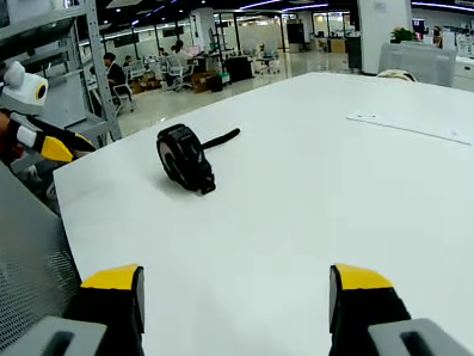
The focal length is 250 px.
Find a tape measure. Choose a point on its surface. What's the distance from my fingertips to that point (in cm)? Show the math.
Where the fingertips would meet: pixel (245, 264), depth ~ 12.5 cm
Tape measure: pixel (184, 157), depth ~ 34.0 cm
Forward = object depth - fingertip depth = 34.0 - 12.5 = 21.5 cm
Right of the fingertips ~ -7.8 cm
Down from the fingertips ~ -5.1 cm
Total distance = sqrt(forward**2 + right**2 + down**2) = sqrt(21.5**2 + (-7.8)**2 + (-5.1)**2) = 23.4 cm
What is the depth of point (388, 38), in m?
4.103
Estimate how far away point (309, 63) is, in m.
5.049
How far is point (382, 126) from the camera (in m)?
0.474
